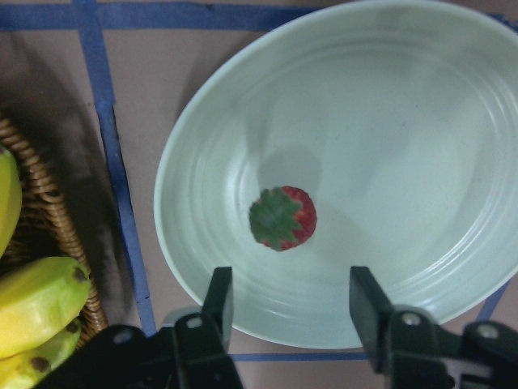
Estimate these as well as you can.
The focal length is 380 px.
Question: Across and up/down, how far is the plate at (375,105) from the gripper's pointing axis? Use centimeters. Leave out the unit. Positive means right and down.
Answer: (3.7, -7.4)

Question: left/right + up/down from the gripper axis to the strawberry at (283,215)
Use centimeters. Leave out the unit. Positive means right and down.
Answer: (-0.3, -2.0)

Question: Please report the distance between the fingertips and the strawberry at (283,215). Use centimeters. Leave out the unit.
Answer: 4.4

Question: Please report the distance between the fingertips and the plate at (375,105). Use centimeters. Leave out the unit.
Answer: 8.8

